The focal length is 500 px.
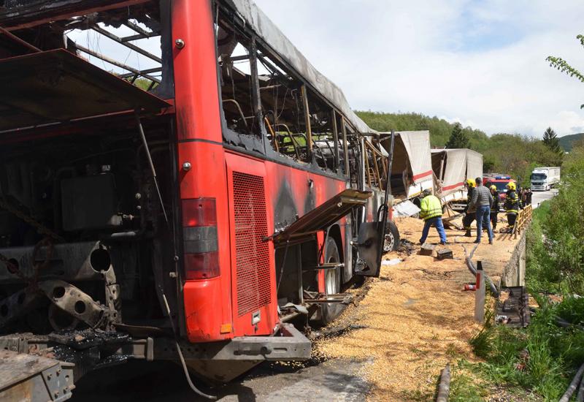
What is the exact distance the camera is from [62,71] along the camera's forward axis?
2.80m

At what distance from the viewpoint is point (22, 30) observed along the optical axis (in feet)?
13.5

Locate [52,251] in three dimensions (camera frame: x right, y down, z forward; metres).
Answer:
(-1.76, 0.37, 3.66)

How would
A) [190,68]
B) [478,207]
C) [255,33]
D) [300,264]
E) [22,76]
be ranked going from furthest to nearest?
[478,207] > [300,264] > [255,33] > [190,68] > [22,76]

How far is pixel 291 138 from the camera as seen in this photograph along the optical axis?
6012 millimetres

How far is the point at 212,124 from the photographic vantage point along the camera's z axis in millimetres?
3592

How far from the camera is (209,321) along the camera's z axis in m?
3.46

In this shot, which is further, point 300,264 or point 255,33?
point 300,264

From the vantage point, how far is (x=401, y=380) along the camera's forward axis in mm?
4543

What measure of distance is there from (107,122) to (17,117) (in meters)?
0.64

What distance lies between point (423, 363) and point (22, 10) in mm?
4705

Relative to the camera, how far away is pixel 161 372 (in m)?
5.07

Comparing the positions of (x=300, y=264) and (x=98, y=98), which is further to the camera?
(x=300, y=264)

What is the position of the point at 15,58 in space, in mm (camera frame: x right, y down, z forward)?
(-1459, -750, 2625)

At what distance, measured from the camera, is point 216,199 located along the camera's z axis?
3557mm

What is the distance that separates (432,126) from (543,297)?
7222 centimetres

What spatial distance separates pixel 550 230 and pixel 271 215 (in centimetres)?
1720

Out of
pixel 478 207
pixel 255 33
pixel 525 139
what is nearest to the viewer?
pixel 255 33

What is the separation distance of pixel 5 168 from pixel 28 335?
1.31 m

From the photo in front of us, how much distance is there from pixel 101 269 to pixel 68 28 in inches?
79.3

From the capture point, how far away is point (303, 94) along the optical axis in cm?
580

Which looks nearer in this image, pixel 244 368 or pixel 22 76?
pixel 22 76

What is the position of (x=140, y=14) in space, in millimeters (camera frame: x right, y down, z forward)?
(-1168, -1438, 3834)
